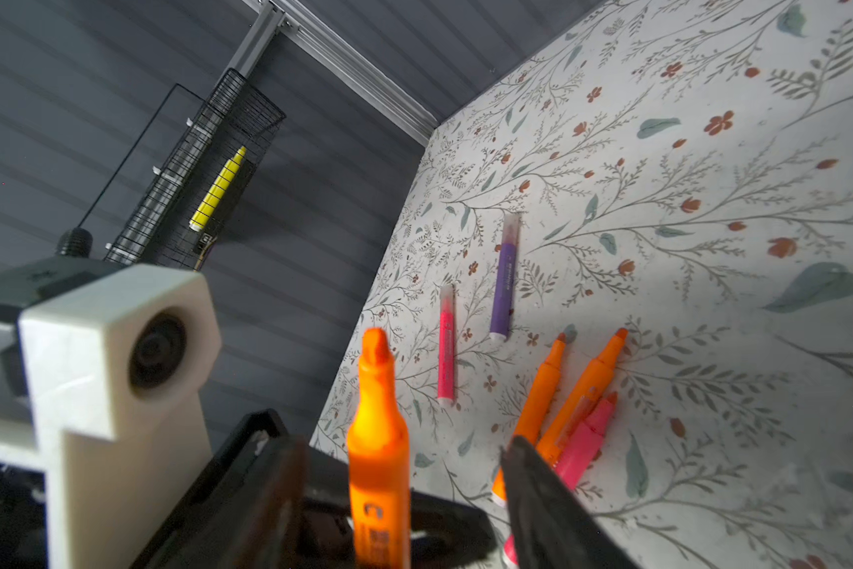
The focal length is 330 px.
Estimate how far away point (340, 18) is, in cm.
62.9
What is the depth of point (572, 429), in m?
0.211
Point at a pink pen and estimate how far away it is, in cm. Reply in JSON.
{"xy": [447, 331], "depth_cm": 36.7}
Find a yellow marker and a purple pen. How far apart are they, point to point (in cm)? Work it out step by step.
Yellow marker: at (199, 219), depth ≈ 42.9 cm
Purple pen: at (510, 222), depth ≈ 36.0 cm
Gap in the image plane ≈ 37.9 cm
Depth gap = 42.9 - 36.0 = 6.9 cm
Straight-line distance = √(gap in the image plane² + depth gap²) = √(37.9² + 6.9²) = 38.5 cm
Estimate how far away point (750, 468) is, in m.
0.152
